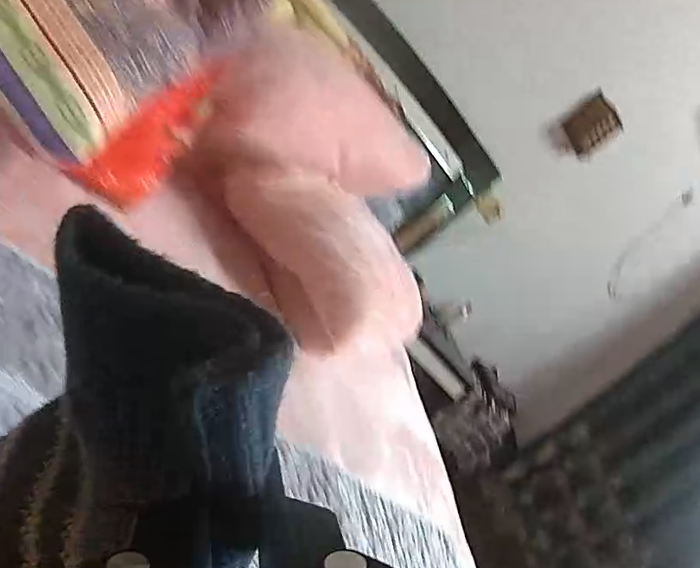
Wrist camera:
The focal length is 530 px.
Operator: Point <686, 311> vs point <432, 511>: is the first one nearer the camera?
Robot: No
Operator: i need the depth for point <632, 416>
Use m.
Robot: 2.43 m
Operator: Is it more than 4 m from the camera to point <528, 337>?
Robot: No
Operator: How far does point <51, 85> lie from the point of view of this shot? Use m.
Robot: 0.44 m
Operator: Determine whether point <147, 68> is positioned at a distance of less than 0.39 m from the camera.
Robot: No
